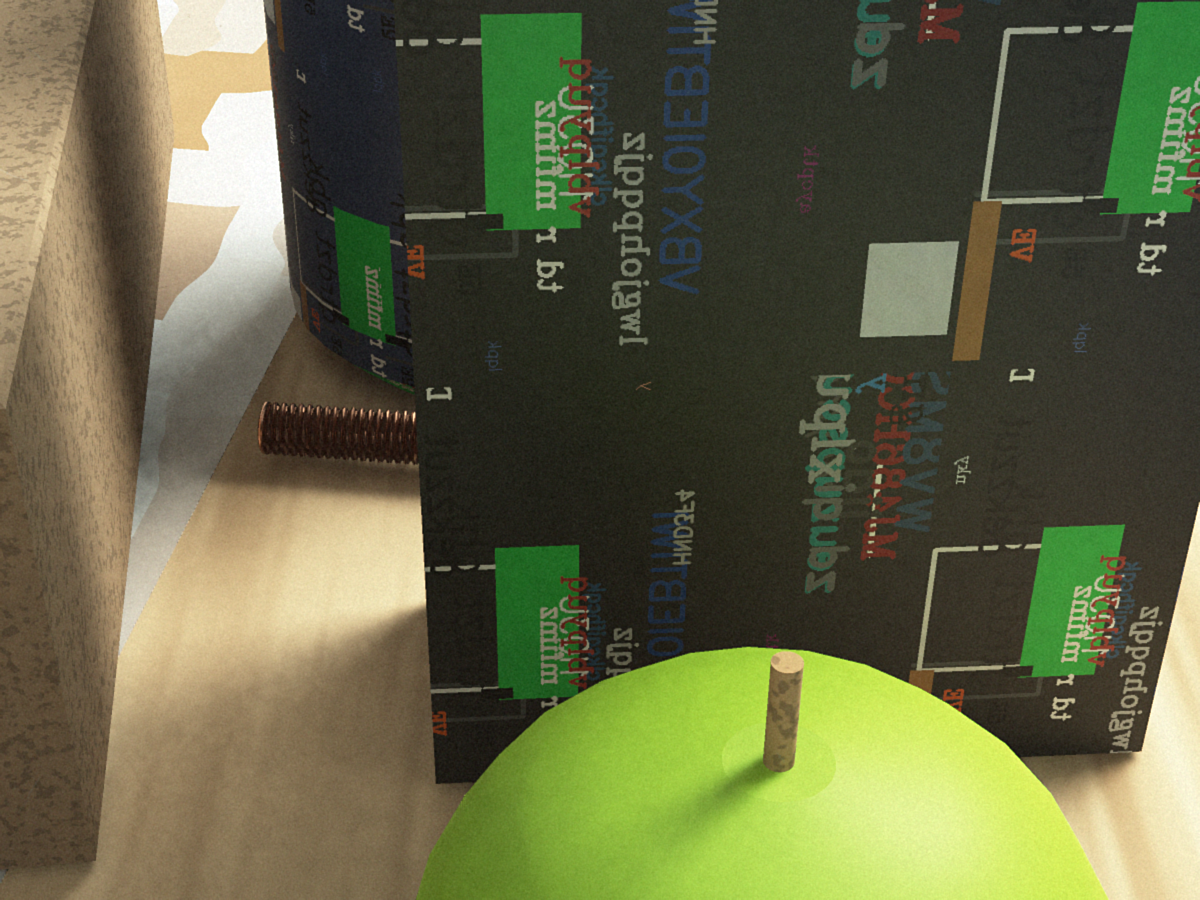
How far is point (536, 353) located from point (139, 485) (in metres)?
0.104

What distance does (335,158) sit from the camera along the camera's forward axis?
0.895ft

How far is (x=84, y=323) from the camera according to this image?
0.234m

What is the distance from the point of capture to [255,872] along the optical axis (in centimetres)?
21.5

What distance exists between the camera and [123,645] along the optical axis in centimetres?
24.6

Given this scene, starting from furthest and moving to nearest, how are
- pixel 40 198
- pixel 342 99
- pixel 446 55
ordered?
pixel 342 99, pixel 40 198, pixel 446 55

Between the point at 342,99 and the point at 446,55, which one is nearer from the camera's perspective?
the point at 446,55

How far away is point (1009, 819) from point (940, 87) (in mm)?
70

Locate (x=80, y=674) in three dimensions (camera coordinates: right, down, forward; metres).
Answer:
(-0.058, 0.025, 0.213)

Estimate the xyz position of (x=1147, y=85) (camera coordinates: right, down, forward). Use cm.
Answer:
(5.2, -3.5, 18.1)

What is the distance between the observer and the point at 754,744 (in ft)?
0.493

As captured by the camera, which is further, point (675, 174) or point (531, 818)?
point (675, 174)

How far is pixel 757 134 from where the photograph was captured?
0.181 metres

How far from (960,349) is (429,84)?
0.061 m

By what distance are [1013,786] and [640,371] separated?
2.41 inches

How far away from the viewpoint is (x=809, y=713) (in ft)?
0.505

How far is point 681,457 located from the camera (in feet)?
0.660

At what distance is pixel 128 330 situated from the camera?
0.910 ft

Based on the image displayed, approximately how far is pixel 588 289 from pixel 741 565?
0.129 ft

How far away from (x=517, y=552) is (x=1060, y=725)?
0.071m

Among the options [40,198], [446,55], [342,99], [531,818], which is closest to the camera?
[531,818]

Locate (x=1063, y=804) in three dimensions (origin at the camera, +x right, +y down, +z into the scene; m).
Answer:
(0.055, 0.042, 0.225)

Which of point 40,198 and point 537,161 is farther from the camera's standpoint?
point 40,198
